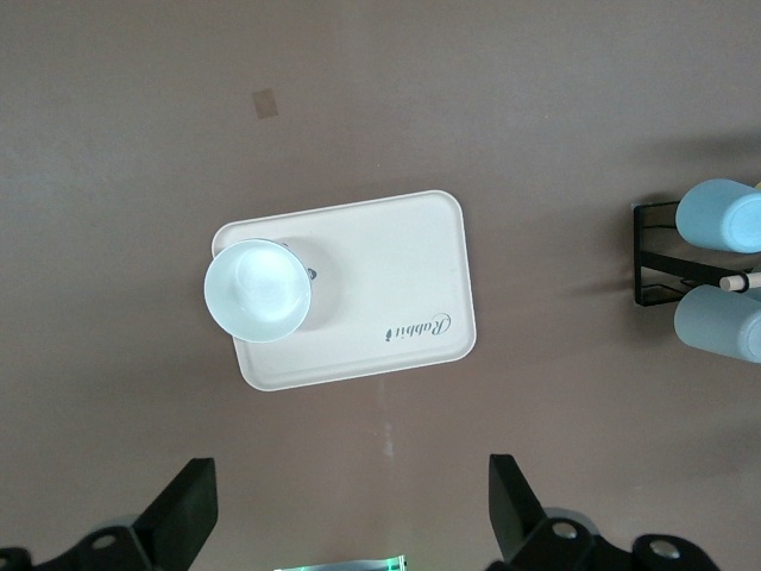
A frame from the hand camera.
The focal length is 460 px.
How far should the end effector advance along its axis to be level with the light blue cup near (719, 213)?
283 millimetres
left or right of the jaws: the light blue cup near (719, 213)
right
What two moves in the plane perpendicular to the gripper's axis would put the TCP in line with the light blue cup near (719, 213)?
right 331 millimetres, up 112 millimetres
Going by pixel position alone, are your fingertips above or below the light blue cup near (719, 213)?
below
